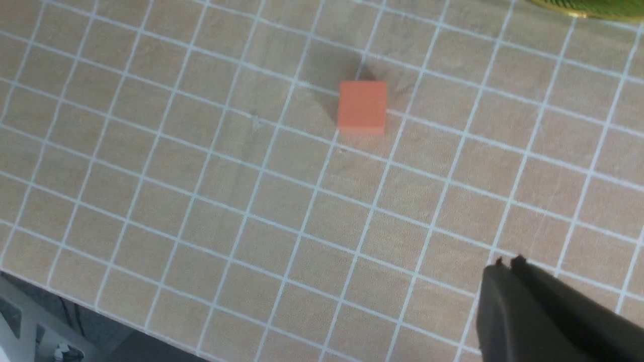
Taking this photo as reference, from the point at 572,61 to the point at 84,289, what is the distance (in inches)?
17.32

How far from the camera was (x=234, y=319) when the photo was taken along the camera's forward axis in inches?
14.70

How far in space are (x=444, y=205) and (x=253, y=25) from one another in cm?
22.0

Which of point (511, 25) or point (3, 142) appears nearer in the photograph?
point (511, 25)

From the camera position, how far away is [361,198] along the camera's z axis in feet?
1.209

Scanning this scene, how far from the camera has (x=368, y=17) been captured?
379mm

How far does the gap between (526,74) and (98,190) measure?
0.367 m

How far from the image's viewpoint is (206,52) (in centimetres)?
39.4

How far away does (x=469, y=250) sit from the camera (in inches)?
13.97

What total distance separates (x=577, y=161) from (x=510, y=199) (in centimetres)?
5.7

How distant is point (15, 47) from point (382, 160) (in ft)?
1.147

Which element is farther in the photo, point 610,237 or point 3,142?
point 3,142

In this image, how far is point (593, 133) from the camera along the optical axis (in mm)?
350

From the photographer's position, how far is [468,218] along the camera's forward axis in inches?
14.04

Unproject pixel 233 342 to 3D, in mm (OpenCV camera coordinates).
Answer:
(-80, 124, 372)

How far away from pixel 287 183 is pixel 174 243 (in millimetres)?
108

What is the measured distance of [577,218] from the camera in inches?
13.64

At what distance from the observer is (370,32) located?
37.8 cm

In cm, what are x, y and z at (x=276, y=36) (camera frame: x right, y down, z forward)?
(-4.7, -13.0, 38.7)

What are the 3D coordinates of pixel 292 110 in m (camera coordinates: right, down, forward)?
(-0.033, -0.066, 0.381)

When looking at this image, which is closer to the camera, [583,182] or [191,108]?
[583,182]
